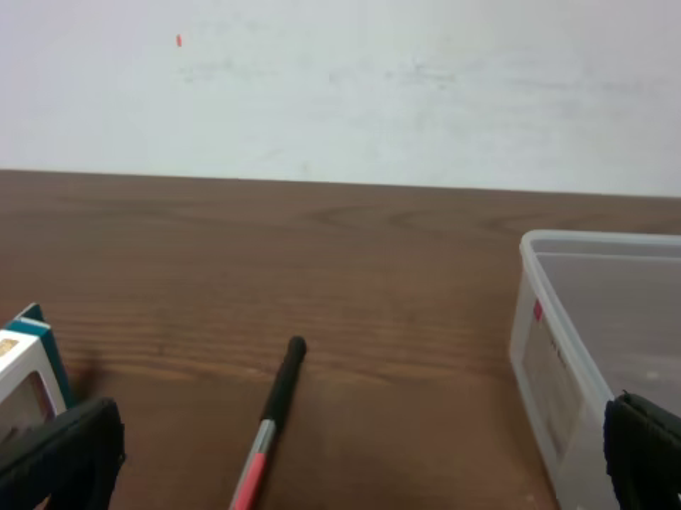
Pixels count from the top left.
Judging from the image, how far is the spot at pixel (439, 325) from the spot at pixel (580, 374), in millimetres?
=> ~173 mm
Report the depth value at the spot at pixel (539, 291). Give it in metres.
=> ~0.249 m
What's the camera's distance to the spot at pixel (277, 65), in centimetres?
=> ~53.7 cm
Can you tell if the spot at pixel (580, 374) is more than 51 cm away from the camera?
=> No
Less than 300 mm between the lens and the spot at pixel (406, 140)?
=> No
